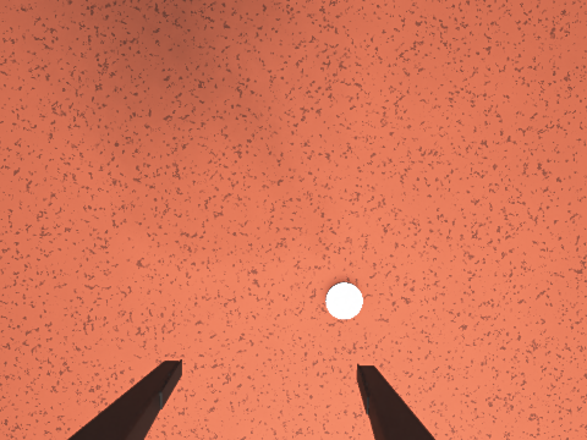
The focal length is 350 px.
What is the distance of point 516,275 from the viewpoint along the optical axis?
8.67 inches

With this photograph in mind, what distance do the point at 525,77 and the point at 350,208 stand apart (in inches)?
5.28

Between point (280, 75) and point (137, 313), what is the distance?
0.561 ft

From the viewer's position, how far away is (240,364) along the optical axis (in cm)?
22.0

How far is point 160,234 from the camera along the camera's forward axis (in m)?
0.215

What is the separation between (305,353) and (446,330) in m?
0.091

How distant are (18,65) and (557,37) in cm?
32.6

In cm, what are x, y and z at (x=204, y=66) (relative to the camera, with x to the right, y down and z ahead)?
(-5.3, -9.2, 21.1)

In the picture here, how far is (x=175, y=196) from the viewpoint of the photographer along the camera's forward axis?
0.214 m

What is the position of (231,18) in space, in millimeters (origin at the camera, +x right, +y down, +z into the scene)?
(-37, -121, 210)

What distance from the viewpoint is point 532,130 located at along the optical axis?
216 millimetres

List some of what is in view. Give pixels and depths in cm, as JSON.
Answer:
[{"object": "coin", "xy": [344, 301], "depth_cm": 21.7}]

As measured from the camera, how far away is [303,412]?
0.728 ft

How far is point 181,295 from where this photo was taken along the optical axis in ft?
0.713

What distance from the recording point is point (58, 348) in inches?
8.56
